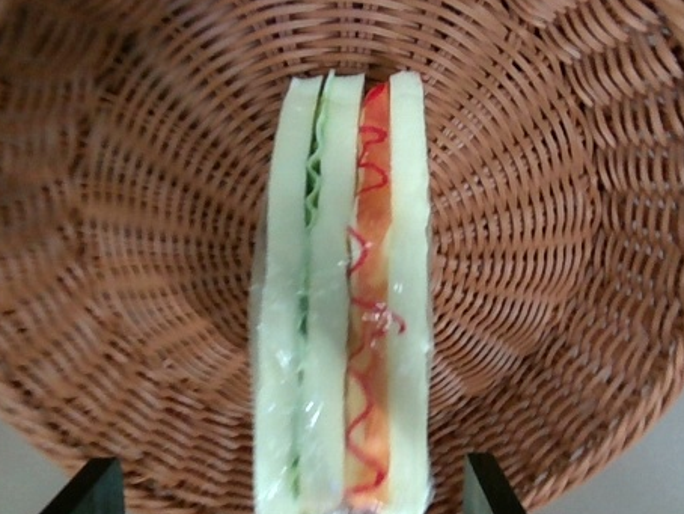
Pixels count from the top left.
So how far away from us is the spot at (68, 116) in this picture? 220 millimetres
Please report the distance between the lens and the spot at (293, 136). 197 millimetres
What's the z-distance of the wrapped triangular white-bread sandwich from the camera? 177 millimetres
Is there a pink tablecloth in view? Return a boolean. false
